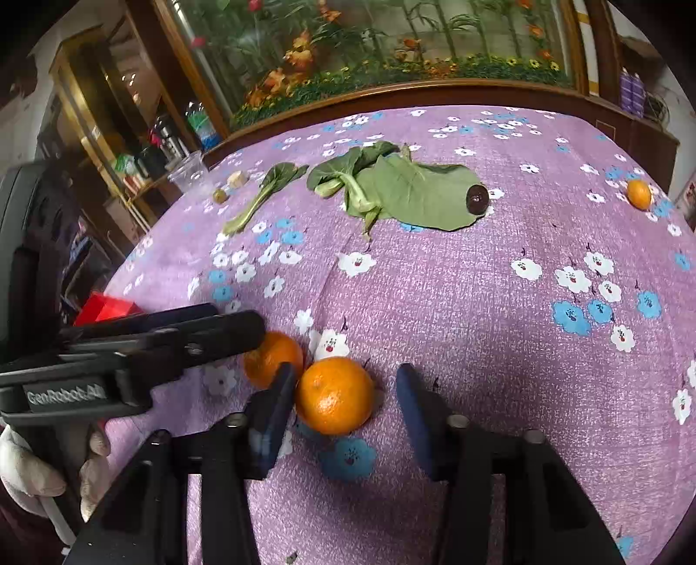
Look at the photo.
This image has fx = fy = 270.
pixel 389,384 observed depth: 126 mm.
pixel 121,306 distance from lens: 220 mm.
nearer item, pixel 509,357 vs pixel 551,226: Pixel 509,357.
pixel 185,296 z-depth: 235 mm.
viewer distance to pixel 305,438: 120 mm.
